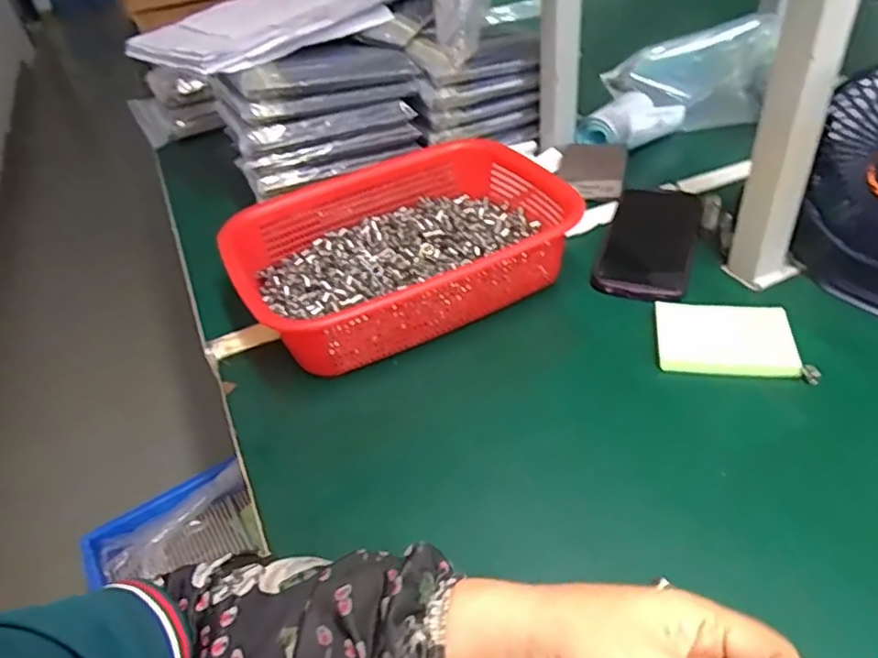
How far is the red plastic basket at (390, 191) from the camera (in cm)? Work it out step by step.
Edges: (247, 310), (577, 190)
Actual size ≈ 31.1 cm
Size in pixels = sqrt((577 - 247)^2 + (310 - 190)^2) = 351 px
Focal length ≈ 630 px
Depth = focal length * actual size / size in pixels = 630 * 31.1 / 351 = 55.8 cm
